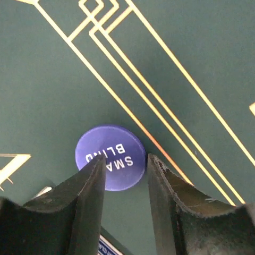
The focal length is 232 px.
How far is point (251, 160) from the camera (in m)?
0.140
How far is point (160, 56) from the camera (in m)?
0.127
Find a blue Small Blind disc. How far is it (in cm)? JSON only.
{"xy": [110, 154], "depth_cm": 14.3}
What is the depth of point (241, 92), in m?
0.127
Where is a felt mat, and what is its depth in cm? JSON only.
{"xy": [217, 64], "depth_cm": 12.4}
